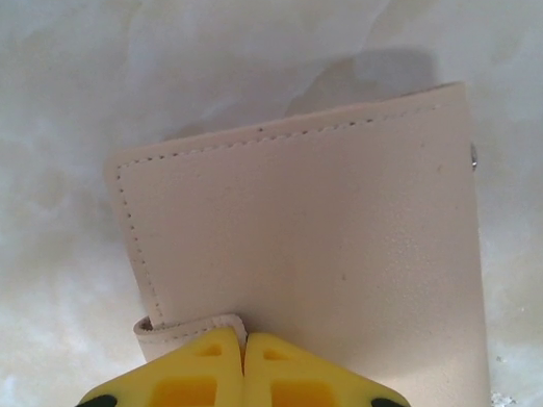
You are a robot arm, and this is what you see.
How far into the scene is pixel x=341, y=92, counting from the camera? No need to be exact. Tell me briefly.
Pixel x=341, y=92 sits about 9 centimetres away.
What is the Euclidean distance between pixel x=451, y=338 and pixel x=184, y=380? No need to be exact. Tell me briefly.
Somewhere around 6 centimetres.
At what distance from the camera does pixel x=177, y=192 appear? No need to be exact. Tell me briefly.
It's about 9 centimetres away.
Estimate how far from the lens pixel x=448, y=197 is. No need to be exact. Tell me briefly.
It's 8 centimetres away.
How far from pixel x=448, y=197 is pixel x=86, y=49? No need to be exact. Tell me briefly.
It's about 9 centimetres.
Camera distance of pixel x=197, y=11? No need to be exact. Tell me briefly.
9 centimetres.
